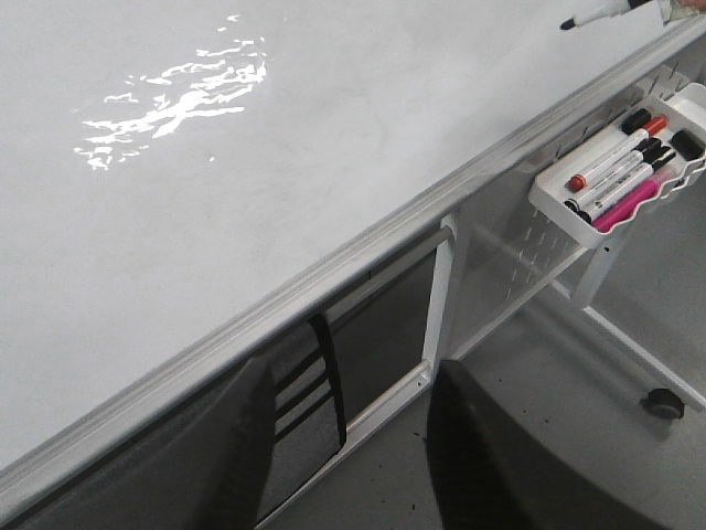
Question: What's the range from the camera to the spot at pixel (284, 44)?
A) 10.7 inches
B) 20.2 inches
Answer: A

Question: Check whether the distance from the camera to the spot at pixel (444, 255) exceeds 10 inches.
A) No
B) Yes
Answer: B

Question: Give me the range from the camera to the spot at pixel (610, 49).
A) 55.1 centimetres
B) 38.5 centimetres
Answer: B

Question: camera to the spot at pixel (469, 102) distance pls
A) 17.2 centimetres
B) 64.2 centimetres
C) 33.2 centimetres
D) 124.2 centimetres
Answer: C

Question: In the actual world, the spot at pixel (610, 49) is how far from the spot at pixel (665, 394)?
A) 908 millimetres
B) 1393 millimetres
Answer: A

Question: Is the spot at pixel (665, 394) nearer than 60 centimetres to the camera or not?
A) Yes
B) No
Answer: B

